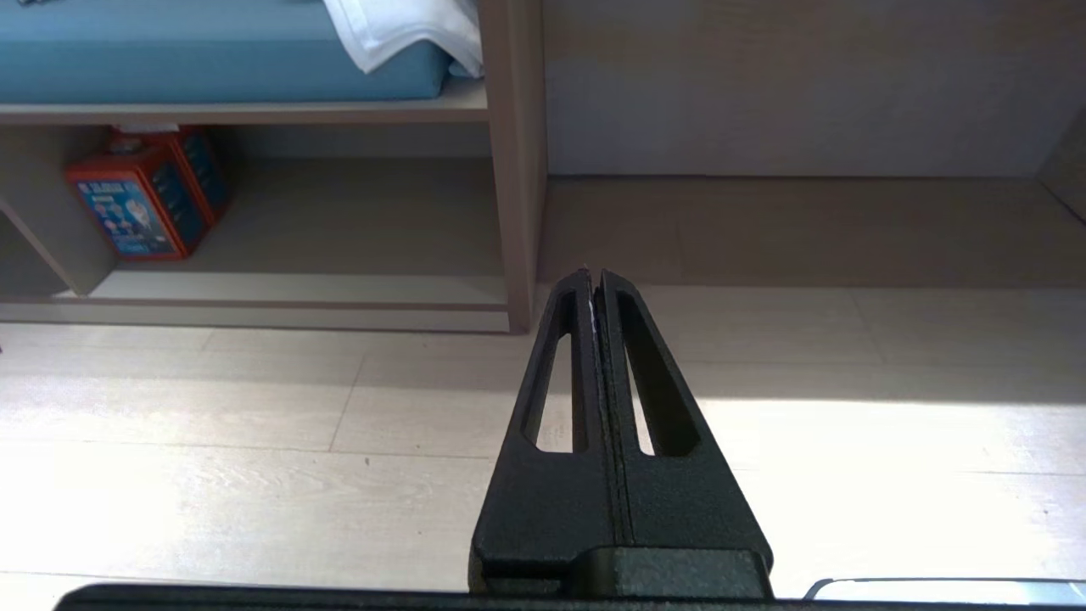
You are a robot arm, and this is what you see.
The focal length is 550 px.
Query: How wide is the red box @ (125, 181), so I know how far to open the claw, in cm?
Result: roughly 16.7 cm
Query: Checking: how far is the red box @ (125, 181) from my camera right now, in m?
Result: Estimated at 0.944 m.
